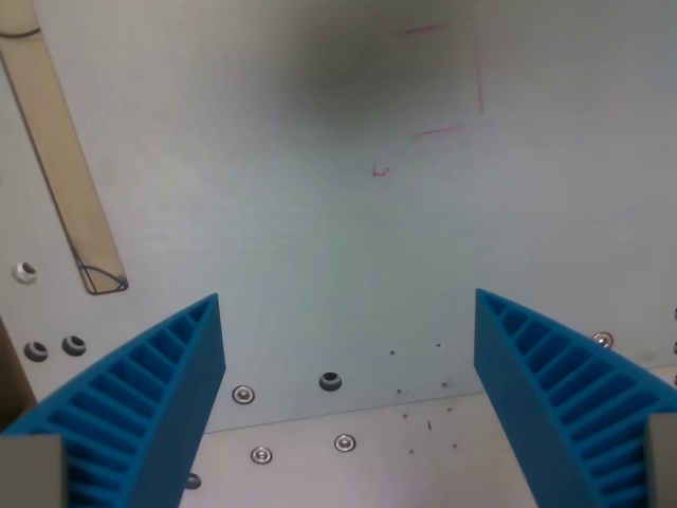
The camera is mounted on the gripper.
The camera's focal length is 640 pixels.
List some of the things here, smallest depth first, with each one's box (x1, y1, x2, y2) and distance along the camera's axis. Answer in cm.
1. wooden strip: [0, 34, 127, 294]; 41.1 cm
2. wooden strip: [0, 319, 36, 432]; 51.7 cm

